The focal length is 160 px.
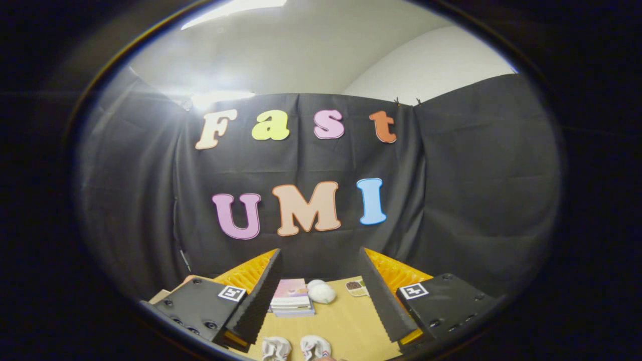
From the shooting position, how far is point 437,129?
33.55 inches

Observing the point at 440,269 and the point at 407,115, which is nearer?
the point at 440,269

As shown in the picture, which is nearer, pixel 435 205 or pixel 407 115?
pixel 435 205

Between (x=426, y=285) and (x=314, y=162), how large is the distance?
906mm

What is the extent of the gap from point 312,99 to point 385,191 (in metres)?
0.850

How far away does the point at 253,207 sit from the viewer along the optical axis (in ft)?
2.870

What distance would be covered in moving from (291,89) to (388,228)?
270.4 centimetres

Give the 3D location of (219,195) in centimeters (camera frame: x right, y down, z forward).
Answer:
(-63.6, 6.2, 85.4)

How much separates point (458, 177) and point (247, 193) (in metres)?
1.233

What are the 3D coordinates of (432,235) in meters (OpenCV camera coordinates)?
(0.712, 0.370, 0.884)

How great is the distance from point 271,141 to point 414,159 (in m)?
0.935

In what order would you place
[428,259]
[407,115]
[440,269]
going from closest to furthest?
[440,269] < [428,259] < [407,115]

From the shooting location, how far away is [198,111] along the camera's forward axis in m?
0.846

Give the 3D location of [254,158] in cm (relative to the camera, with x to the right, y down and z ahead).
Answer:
(-41.2, -19.3, 89.0)

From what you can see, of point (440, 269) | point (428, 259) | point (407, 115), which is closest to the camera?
point (440, 269)

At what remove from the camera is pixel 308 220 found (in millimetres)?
905

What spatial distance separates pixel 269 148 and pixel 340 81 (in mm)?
2080

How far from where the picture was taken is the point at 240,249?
845mm

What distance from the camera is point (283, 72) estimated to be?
5.698ft

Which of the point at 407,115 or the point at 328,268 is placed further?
the point at 407,115

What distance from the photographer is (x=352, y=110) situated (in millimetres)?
999

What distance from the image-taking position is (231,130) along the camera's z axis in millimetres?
882

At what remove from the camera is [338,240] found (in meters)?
0.924
